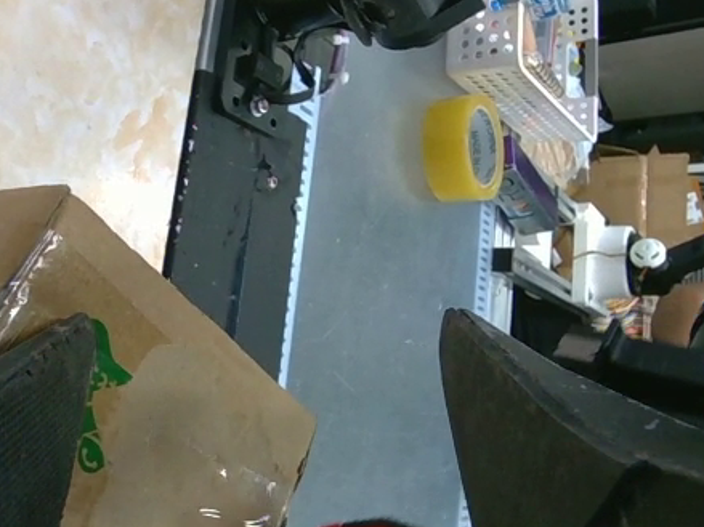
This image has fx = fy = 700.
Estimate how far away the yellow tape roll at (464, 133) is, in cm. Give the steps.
Real span: about 10.1 cm
Edges: (464, 96), (464, 199)
Span in pixels = 199 - 96 = 103 px
Depth = focal length * real span / span in pixels = 700 * 10.1 / 103 = 68.6 cm
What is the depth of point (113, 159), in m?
0.388
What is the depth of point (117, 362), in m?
0.162
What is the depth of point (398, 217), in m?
0.645
